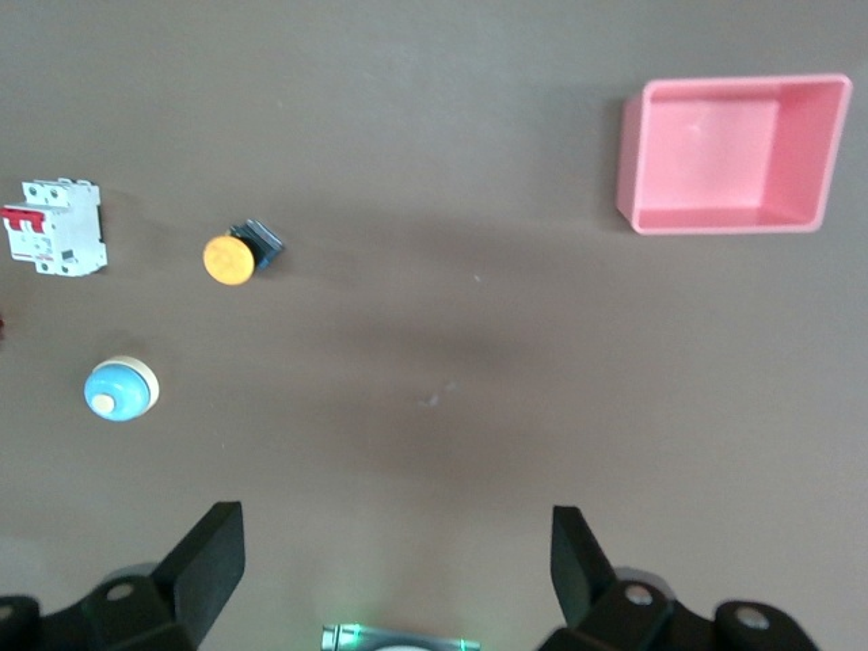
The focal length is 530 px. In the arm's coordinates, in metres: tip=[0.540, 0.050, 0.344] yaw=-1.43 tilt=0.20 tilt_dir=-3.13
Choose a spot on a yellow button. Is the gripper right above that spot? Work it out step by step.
Yellow button: pixel (227, 257)
Spot straight below the gripper: (431, 276)
Gap right in the picture ≈ -0.160 m
Gap up in the picture ≈ 0.035 m
Picture right, in the arm's axes = (cos(yaw), sin(yaw)) = (cos(-1.43), sin(-1.43)) = (0.140, -0.990)
Picture up, in the arm's axes = (-sin(yaw), cos(yaw)) = (0.990, 0.140)
Move = gap right × picture right + gap up × picture up = -0.160 × (0.140, -0.990) + 0.035 × (0.990, 0.140) = (0.012, 0.163) m
Target = tip + move = (0.540, 0.050) + (0.012, 0.163) = (0.552, 0.213) m
Length of the move = √(0.012² + 0.163²) = 0.163 m
Lined up (within 0.02 m)? 0.163 ≥ 0.02, so no
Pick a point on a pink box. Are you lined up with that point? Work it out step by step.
Pink box: pixel (730, 155)
Spot straight below the gripper: (431, 276)
Gap right in the picture ≈ 0.261 m
Gap up in the picture ≈ 0.106 m
Picture right, in the arm's axes = (cos(yaw), sin(yaw)) = (cos(-1.43), sin(-1.43)) = (0.140, -0.990)
Picture up, in the arm's axes = (-sin(yaw), cos(yaw)) = (0.990, 0.140)
Move = gap right × picture right + gap up × picture up = 0.261 × (0.140, -0.990) + 0.106 × (0.990, 0.140) = (0.141, -0.244) m
Target = tip + move = (0.540, 0.050) + (0.141, -0.244) = (0.681, -0.194) m
Length of the move = √(0.141² + (-0.244)²) = 0.282 m
Lined up (within 0.02 m)? 0.282 ≥ 0.02, so no
